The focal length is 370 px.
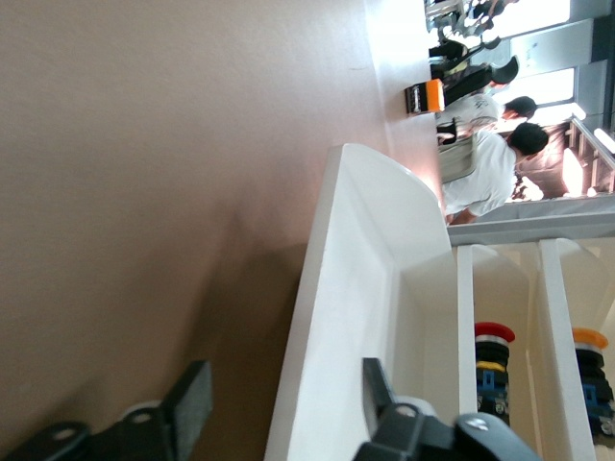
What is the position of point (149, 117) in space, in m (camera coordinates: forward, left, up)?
(0.213, 0.093, 0.067)

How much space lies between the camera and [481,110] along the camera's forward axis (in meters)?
2.406

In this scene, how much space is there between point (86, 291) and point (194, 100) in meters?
0.140

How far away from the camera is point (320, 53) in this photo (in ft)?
1.446

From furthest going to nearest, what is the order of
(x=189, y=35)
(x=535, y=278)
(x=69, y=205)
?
1. (x=535, y=278)
2. (x=189, y=35)
3. (x=69, y=205)

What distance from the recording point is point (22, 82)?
0.156 m

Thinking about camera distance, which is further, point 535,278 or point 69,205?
point 535,278

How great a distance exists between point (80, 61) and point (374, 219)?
0.222 metres

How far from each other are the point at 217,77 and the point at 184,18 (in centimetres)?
4.1

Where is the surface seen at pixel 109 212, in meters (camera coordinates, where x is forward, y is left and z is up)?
(0.188, 0.102, 0.011)

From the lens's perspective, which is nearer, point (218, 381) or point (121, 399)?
point (121, 399)

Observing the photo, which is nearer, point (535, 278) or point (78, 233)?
point (78, 233)

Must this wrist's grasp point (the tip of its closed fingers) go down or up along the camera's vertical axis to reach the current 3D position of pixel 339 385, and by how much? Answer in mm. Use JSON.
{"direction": "down", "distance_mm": 37}

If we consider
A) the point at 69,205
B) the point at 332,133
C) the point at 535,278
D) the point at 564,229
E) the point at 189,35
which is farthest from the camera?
the point at 332,133

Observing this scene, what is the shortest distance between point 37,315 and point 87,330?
2.4cm

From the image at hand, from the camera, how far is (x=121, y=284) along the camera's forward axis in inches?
7.55

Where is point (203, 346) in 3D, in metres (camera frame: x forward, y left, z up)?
(0.243, 0.070, -0.073)

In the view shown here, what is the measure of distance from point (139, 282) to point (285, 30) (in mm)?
290

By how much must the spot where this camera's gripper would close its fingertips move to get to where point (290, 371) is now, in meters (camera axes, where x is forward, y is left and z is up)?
(0.013, -0.001, -0.003)

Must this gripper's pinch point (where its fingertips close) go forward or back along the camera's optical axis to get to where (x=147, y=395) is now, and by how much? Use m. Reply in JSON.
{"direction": "forward", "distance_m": 0.038}

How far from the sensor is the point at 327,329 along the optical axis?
9.06 inches

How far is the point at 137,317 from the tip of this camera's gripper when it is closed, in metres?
0.092

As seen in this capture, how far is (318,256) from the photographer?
0.676ft

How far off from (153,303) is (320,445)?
124mm

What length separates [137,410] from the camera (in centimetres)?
11.5

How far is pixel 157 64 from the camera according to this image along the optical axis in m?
0.220

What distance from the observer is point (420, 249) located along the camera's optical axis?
348 millimetres
